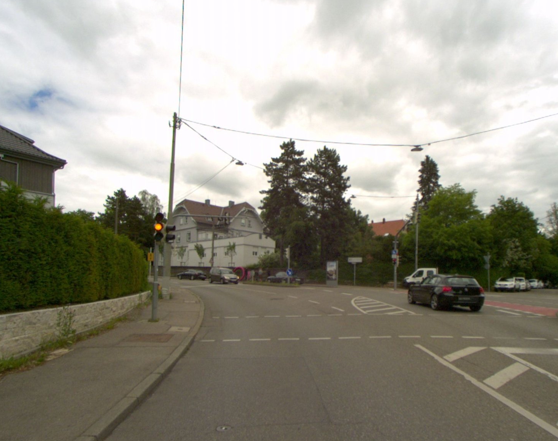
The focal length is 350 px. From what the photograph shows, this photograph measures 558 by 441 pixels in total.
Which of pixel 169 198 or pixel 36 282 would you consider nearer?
pixel 36 282

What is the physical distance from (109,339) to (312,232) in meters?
34.4

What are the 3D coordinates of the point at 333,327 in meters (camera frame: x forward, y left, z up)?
(9.83, -1.63, -3.16)

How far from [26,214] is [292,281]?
86.5 feet

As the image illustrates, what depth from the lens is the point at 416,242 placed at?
3623 cm

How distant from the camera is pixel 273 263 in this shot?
44.6 meters

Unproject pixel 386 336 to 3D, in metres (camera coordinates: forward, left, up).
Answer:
(8.24, -2.74, -2.91)

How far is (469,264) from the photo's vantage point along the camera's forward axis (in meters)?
35.3

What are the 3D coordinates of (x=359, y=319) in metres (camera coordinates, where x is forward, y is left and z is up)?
(11.21, -2.75, -3.33)

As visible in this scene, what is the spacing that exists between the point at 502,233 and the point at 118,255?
38.3 m

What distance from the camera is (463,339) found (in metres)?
7.90

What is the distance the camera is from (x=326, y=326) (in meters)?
9.94

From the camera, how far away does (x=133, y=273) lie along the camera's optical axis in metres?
15.0

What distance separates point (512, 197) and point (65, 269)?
4826cm

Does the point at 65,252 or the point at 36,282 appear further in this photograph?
the point at 65,252

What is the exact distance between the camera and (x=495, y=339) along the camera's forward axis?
7823 mm

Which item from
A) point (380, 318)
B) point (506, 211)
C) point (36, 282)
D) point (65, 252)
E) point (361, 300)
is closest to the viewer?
point (36, 282)

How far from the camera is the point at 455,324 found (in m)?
10.2

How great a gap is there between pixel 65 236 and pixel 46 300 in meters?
1.76

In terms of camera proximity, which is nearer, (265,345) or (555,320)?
(265,345)

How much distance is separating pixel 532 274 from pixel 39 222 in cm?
6944

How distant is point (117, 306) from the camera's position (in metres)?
11.2

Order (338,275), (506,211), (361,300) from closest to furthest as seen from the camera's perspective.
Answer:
(361,300), (338,275), (506,211)
